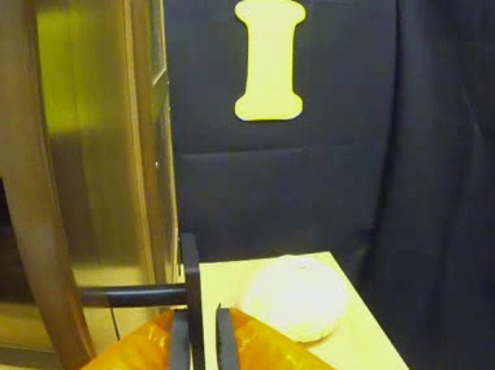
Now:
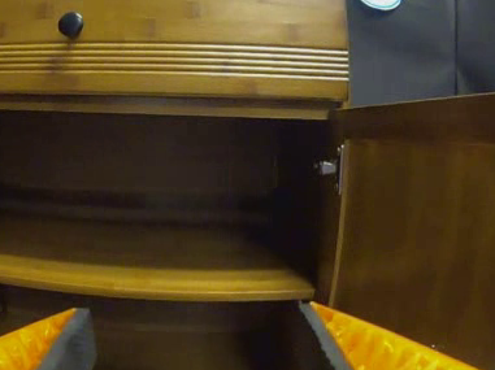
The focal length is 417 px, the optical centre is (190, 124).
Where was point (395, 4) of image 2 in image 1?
out of view
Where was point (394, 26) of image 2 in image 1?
out of view
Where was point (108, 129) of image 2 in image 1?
out of view
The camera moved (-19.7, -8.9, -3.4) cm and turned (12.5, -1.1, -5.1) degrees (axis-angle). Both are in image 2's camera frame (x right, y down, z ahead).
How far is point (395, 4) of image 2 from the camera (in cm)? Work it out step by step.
Match in image 1: out of view, so can't triangulate
Depth ~ 108.9 cm
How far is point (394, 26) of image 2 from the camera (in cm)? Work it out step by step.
Match in image 1: out of view, so can't triangulate
Depth ~ 109.4 cm
